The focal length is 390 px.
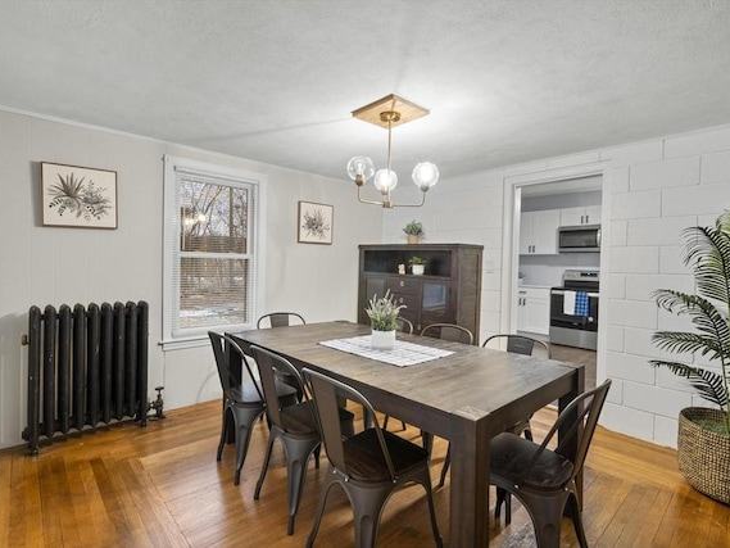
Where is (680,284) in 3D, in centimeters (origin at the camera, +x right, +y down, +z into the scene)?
(230, 7, 277)

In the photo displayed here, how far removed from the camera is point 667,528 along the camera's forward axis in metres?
1.93

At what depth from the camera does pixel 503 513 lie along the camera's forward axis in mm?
2070

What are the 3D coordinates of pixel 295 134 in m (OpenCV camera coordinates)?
(-0.52, -1.06, 3.01)

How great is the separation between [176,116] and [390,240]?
2.92m

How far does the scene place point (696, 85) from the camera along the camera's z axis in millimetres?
2004

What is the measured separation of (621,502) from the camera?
2144 millimetres

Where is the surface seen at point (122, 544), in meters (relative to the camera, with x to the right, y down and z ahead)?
(-1.11, 1.24, 1.85)

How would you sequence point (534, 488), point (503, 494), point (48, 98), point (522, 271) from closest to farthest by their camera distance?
point (534, 488) < point (503, 494) < point (48, 98) < point (522, 271)

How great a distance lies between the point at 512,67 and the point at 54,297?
3.32 m

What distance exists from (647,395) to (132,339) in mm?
3967

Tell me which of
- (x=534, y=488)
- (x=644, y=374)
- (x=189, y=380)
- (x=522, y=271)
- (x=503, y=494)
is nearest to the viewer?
(x=534, y=488)

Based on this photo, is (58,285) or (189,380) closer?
(58,285)

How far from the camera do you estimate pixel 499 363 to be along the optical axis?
211cm

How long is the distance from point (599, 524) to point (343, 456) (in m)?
1.44

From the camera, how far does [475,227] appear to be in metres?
4.16

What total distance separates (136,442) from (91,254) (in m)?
1.42

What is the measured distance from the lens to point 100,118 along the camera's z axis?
9.31ft

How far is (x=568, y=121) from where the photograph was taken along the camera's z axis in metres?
2.56

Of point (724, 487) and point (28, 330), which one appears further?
point (28, 330)

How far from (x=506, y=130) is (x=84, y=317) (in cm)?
329

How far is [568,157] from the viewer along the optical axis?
3372 millimetres
